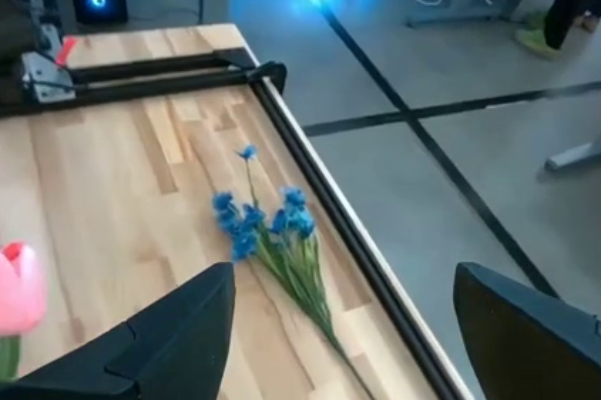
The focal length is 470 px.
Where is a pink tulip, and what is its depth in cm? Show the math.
Location: (9, 298)
Edges: (9, 244), (9, 335)
Apparent size = 335 - 244 = 91 px
True size ≈ 4.3 cm
Depth = focal length · true size / apparent size = 470 · 4.3 / 91 = 22.2 cm
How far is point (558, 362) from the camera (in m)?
0.070
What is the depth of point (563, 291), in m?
1.795
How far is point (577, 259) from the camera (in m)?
1.912
